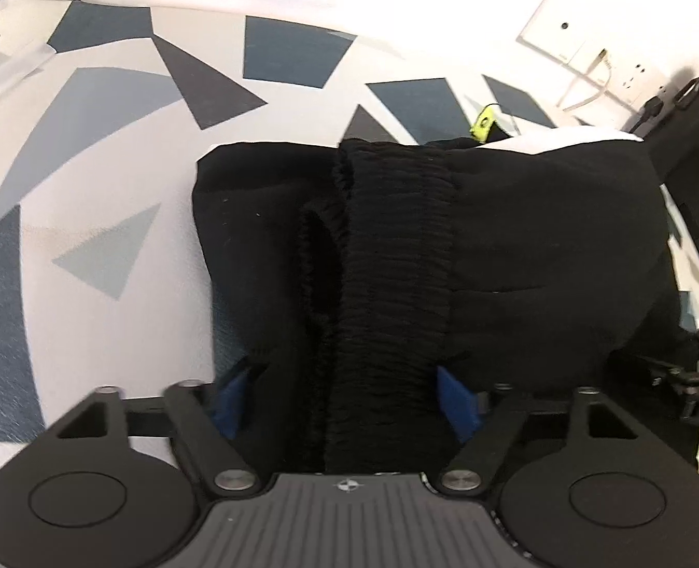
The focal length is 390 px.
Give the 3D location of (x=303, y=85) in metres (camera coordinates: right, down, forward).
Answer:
(-0.035, -0.151, 0.269)

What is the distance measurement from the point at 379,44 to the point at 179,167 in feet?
0.865

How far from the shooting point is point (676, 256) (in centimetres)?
39.9

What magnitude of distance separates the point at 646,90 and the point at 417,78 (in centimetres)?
43.2

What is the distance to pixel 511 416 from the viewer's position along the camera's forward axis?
0.083 meters

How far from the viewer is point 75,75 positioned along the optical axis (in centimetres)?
20.6

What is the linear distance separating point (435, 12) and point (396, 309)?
361 mm

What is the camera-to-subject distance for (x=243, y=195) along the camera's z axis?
0.161m

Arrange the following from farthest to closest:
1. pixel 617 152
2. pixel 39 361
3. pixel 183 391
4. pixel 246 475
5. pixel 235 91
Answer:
pixel 235 91, pixel 617 152, pixel 39 361, pixel 183 391, pixel 246 475

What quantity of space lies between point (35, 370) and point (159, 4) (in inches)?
13.59

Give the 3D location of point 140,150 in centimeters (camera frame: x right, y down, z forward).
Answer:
(-12.3, -7.8, 19.6)

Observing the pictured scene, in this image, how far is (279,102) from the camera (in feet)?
0.821

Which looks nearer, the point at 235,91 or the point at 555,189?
the point at 555,189

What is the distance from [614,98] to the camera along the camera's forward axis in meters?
0.447

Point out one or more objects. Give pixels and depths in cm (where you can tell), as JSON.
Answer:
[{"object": "folded black garment", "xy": [526, 243], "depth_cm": 16.2}, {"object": "yellow tag", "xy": [483, 122]}]

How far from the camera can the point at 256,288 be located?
145 millimetres

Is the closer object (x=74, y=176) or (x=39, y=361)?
(x=39, y=361)

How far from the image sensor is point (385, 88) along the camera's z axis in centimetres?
30.4
